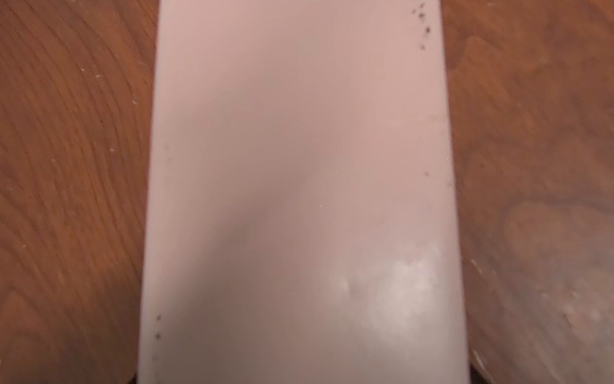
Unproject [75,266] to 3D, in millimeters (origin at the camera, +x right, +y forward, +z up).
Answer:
(-84, 134, -25)

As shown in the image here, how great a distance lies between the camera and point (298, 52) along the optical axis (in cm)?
9.4

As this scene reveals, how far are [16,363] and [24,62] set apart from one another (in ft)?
0.37

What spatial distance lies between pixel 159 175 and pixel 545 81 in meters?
0.11

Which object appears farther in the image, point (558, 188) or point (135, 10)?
point (135, 10)

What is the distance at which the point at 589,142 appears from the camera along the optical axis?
9.6cm

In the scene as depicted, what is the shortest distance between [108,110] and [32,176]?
41mm

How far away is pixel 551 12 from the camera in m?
0.10

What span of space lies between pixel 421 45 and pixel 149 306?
91 mm

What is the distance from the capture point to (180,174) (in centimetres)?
9.1

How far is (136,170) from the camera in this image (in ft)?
0.43

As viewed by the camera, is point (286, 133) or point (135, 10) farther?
point (135, 10)

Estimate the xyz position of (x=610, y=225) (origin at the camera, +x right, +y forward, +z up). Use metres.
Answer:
(0.079, 0.094, -0.008)

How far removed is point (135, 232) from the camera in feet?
0.42

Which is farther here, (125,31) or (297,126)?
(125,31)

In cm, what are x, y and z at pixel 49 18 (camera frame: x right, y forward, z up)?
(-11.1, 14.8, 7.0)

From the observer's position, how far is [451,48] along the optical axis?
106 mm

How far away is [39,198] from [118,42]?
65mm

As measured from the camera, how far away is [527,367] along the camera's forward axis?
97 mm

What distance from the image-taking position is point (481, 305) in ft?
0.33
